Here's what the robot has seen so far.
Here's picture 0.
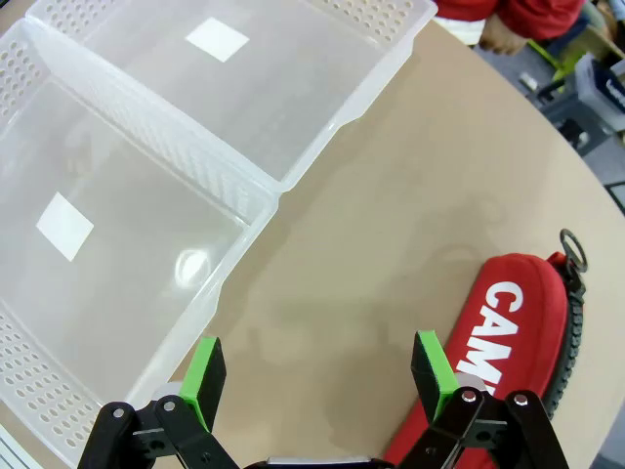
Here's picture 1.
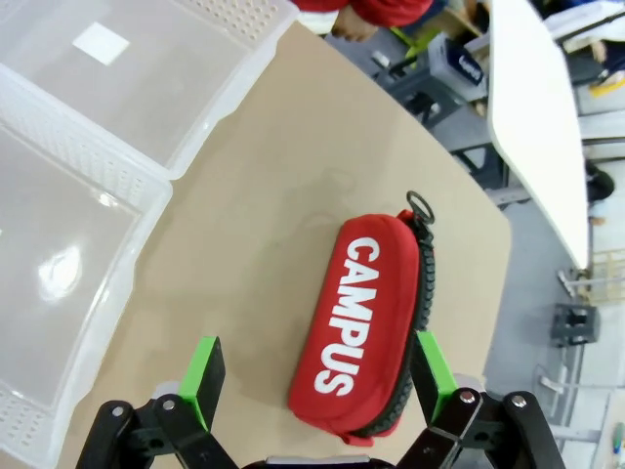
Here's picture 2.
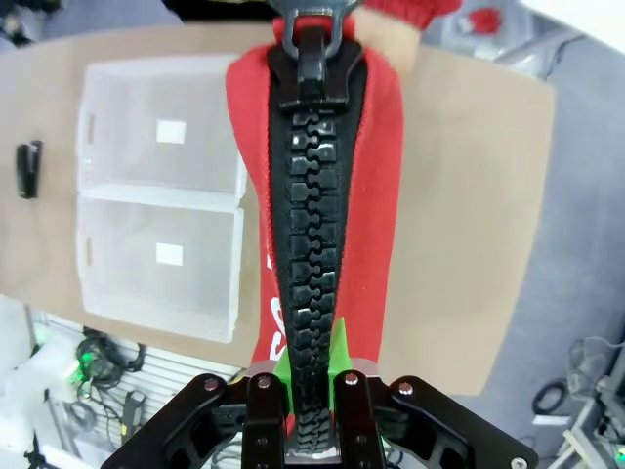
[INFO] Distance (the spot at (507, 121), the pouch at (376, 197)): 0.494 meters
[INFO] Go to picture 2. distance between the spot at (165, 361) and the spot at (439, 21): 1.522 meters
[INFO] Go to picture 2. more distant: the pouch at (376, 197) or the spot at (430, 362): the spot at (430, 362)
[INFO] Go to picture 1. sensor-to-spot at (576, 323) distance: 2.326 meters
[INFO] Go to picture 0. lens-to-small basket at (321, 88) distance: 0.283 meters
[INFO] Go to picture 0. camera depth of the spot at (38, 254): 0.225 meters
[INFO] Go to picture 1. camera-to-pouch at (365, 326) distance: 0.304 meters
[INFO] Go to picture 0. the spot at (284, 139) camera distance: 0.270 meters
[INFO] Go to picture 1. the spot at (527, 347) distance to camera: 2.253 meters
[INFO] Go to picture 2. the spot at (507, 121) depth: 0.494 meters
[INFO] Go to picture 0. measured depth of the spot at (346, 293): 0.263 meters
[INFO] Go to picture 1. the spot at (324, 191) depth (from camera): 0.363 meters
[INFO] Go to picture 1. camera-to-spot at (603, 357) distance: 2.463 meters
